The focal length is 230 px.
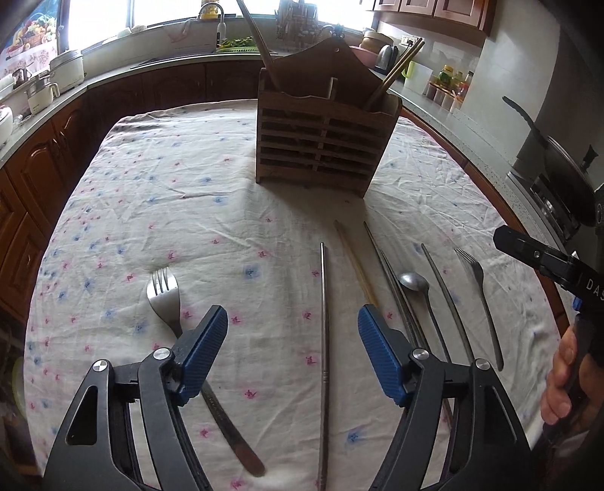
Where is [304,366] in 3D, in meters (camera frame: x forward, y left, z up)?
(0.158, -0.010, -0.088)

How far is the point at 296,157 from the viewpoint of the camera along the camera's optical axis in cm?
25.0

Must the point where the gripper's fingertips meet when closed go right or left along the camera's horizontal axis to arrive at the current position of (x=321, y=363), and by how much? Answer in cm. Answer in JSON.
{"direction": "right", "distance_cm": 2.4}

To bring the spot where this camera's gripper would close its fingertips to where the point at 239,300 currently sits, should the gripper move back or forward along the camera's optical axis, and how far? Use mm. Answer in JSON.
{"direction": "forward", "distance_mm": 52}

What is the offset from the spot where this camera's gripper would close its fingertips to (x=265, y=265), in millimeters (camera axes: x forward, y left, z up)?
(76, 22, 19)

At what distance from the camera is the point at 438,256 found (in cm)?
24.6

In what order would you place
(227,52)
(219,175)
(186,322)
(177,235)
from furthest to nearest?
(227,52)
(219,175)
(177,235)
(186,322)

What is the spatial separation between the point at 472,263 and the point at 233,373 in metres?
0.313

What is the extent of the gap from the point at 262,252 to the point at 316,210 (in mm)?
86

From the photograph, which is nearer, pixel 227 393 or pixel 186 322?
pixel 227 393

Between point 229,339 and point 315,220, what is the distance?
152 millimetres

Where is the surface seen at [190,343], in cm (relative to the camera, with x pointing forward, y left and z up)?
(7.8, 3.8, -3.6)

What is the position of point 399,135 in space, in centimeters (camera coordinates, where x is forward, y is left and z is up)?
(46.8, -26.2, 26.9)

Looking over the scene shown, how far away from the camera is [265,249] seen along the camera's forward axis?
21.6 centimetres

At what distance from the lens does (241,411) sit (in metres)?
0.131

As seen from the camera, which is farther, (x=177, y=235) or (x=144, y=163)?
(x=144, y=163)

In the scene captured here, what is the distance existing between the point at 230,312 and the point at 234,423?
0.088 meters

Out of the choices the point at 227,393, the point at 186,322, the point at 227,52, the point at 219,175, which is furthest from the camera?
the point at 227,52

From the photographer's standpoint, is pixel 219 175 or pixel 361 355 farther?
pixel 219 175

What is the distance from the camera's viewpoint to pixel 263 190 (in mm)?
268

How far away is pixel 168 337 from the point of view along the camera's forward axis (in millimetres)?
154

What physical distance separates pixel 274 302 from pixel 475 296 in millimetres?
244

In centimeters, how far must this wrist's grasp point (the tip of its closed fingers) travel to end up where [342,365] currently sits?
7.6

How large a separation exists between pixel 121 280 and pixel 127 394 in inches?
6.02

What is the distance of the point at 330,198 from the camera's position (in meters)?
0.276

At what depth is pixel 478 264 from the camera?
237mm

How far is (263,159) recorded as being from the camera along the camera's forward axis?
25.3cm
